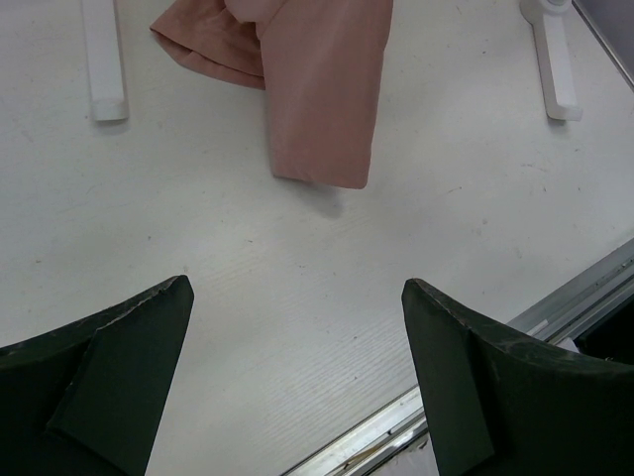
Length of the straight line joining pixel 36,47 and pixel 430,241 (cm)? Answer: About 45.3 cm apart.
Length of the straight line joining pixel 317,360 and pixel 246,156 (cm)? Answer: About 21.8 cm apart.
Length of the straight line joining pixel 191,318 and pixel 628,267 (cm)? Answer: About 51.6 cm apart.
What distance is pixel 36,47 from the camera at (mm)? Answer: It's roughly 386 mm from the lens.
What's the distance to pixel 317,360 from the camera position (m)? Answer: I'd estimate 0.370 m.
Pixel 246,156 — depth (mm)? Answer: Depth: 405 mm.
